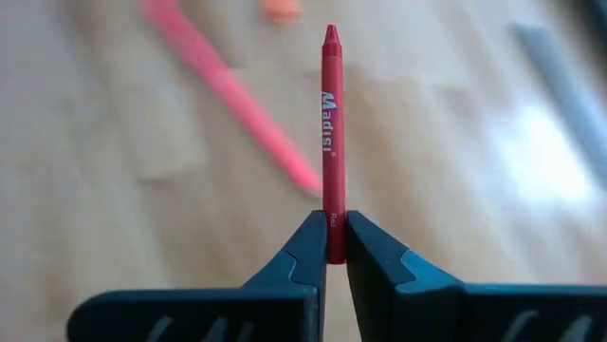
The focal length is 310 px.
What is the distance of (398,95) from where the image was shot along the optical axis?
0.744ft

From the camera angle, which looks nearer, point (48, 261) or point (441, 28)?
point (48, 261)

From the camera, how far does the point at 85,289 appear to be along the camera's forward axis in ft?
0.514

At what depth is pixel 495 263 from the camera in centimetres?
21.8

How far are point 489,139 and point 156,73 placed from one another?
0.242m

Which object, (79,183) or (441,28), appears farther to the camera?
(441,28)

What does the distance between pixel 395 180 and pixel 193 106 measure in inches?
5.50

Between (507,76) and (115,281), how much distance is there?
31.7 centimetres

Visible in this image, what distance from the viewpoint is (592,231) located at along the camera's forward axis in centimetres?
24.6

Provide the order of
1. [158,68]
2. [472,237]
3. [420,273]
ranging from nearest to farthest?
1. [420,273]
2. [158,68]
3. [472,237]

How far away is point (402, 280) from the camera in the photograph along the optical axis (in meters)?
0.061

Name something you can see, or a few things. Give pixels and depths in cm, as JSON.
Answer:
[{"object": "short red wax crayon", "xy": [330, 142], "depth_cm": 10.3}]

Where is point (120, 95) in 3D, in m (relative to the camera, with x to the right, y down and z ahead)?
(-0.111, -0.044, 0.180)

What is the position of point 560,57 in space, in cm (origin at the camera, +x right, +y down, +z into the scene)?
(22.7, -10.3, 27.7)

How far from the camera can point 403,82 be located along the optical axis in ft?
0.755

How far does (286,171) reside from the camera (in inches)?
7.66

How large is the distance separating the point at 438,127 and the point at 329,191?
0.162m

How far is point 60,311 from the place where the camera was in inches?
5.99
